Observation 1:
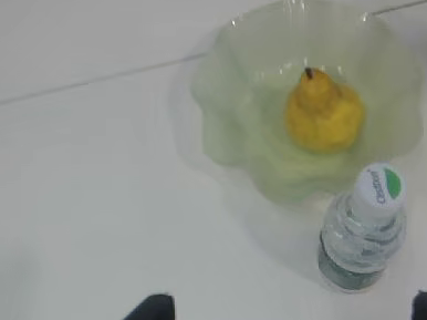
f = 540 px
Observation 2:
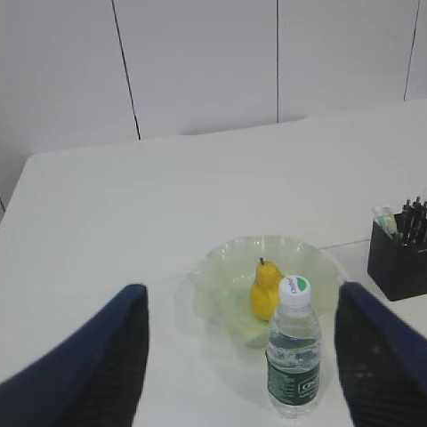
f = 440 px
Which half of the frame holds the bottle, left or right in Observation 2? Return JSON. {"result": "right"}
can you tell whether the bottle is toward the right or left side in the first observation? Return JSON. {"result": "right"}
